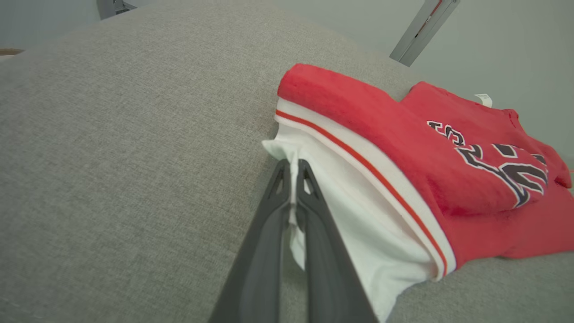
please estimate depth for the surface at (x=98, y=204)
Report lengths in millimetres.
116
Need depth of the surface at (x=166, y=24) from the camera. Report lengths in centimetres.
23.9
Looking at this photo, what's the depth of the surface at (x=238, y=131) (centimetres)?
16.7
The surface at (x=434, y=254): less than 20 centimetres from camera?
yes
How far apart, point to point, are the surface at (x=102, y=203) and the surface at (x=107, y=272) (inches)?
1.4
